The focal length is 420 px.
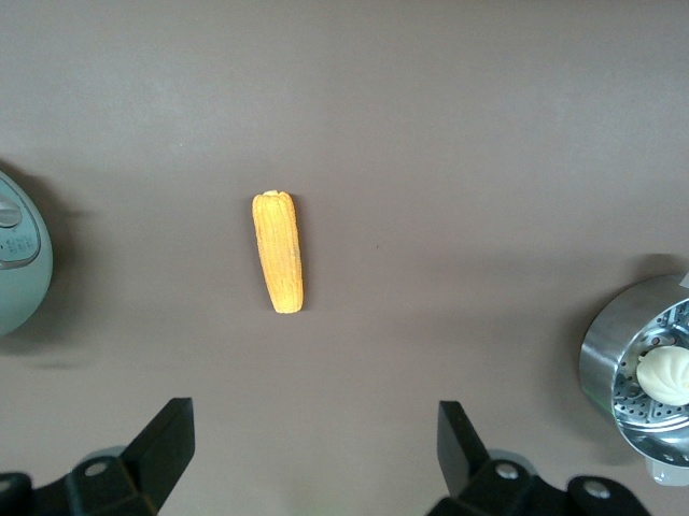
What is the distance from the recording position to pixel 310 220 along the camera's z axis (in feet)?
1.756

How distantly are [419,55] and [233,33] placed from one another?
22.1cm

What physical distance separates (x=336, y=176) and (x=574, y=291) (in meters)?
0.351

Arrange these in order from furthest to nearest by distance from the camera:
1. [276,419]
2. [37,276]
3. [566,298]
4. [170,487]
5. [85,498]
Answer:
[276,419] → [566,298] → [37,276] → [170,487] → [85,498]

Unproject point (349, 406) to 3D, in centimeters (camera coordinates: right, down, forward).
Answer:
(0.3, 21.1, 59.5)

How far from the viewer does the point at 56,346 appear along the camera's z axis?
577 millimetres

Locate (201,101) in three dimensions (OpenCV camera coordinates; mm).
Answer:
(-176, -192, 503)

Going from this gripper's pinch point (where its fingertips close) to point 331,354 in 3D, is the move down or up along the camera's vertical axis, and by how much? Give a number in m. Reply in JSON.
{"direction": "down", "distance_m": 0.071}

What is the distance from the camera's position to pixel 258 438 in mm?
608

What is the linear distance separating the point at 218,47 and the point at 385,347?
0.434 meters

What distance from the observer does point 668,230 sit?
535 millimetres

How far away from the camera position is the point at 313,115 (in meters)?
0.506

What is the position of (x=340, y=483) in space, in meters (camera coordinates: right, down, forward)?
(-0.010, 0.338, 0.625)

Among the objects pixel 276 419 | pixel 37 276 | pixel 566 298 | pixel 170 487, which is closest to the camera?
pixel 170 487

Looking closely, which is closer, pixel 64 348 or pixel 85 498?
pixel 85 498

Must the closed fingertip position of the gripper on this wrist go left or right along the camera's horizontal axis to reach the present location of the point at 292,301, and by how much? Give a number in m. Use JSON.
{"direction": "left", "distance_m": 0.058}

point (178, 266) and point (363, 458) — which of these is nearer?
point (178, 266)

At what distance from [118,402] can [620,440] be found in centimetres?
73.2

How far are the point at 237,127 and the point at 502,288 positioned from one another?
1.307 feet

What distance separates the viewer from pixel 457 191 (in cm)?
52.5

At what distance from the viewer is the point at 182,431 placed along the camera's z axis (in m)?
0.141

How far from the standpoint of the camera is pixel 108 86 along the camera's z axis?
49.9cm

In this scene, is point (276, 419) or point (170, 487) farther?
point (276, 419)

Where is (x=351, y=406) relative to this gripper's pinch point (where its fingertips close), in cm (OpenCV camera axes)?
(1.7, 15.1, 43.1)

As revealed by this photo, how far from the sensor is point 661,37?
1.588ft

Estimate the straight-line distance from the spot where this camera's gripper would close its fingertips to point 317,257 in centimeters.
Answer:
38.8

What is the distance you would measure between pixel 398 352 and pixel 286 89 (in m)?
0.370
